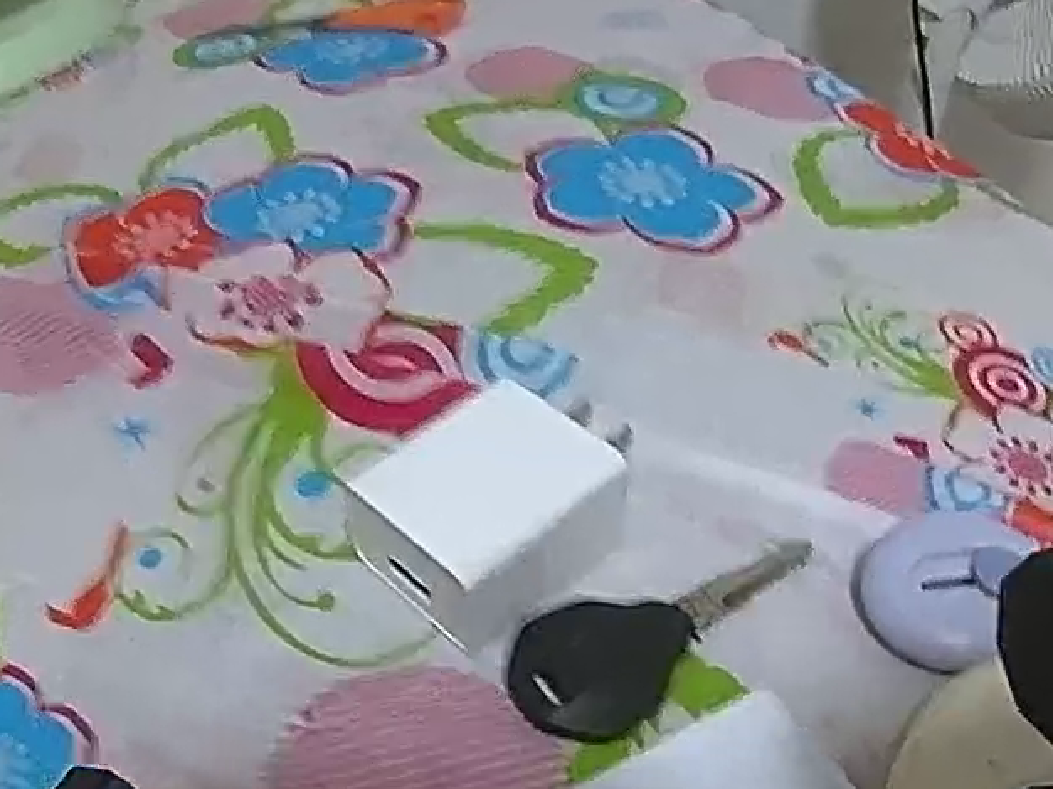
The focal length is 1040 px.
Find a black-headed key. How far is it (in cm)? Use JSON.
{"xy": [601, 667], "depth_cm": 19.9}
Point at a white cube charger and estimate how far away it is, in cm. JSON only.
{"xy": [492, 520], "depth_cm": 19.8}
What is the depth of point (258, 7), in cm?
46.4
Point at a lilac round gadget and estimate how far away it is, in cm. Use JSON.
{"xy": [937, 591], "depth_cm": 20.4}
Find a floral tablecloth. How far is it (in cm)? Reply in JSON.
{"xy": [382, 251], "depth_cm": 30.2}
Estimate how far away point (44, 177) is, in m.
0.35
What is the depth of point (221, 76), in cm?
40.3
